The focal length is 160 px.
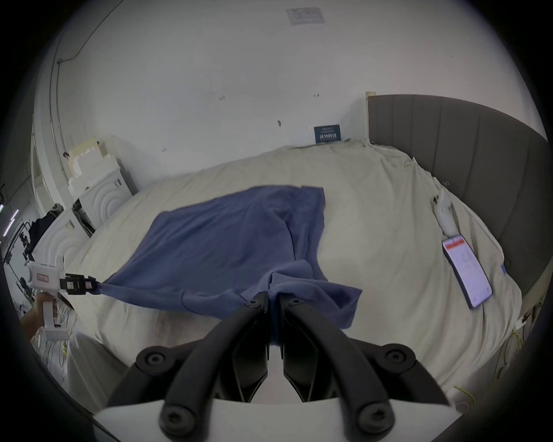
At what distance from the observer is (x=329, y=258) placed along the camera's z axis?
0.29 meters

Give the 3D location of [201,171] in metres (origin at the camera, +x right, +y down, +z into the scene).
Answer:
(-0.527, -0.352, 1.038)

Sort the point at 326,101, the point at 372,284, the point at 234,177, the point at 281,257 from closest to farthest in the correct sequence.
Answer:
1. the point at 372,284
2. the point at 281,257
3. the point at 234,177
4. the point at 326,101

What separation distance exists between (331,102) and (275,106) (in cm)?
36.8

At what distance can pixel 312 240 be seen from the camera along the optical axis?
0.32 meters

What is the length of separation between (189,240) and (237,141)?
35.41 inches

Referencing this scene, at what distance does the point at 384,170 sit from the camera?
0.46 m

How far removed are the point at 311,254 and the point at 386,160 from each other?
51.7 cm

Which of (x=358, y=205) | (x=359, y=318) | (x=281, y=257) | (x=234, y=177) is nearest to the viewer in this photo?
(x=359, y=318)

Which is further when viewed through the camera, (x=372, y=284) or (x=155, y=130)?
(x=155, y=130)

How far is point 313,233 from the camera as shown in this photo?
0.33 meters

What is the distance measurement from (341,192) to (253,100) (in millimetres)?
897

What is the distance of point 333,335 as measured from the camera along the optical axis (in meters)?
0.06

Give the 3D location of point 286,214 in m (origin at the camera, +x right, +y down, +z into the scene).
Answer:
(0.023, -0.017, 0.387)

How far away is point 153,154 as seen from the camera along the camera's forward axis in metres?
1.11

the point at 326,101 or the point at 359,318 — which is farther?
the point at 326,101

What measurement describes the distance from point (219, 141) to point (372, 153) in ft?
3.26

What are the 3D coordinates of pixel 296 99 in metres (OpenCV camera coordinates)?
(0.127, -0.773, 0.852)

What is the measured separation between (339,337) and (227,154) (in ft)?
4.11

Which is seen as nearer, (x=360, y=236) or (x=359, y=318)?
(x=359, y=318)

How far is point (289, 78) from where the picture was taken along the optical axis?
2.501ft

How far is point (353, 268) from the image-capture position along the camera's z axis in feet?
0.85

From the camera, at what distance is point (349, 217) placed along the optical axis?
353 mm
